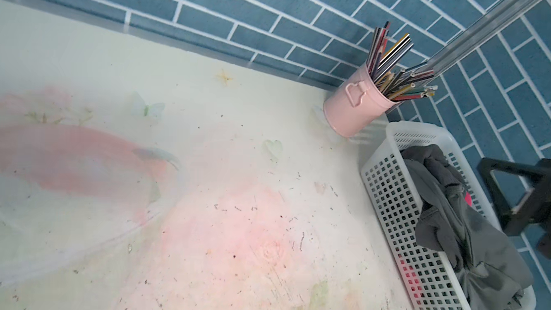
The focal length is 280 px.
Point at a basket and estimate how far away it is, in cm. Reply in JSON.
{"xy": [438, 299], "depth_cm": 42.8}
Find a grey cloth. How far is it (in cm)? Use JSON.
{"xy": [452, 230], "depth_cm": 40.1}
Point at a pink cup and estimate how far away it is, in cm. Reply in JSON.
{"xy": [358, 102], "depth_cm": 51.3}
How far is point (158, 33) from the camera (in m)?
0.446
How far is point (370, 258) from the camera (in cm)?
48.3
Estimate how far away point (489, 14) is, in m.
0.578
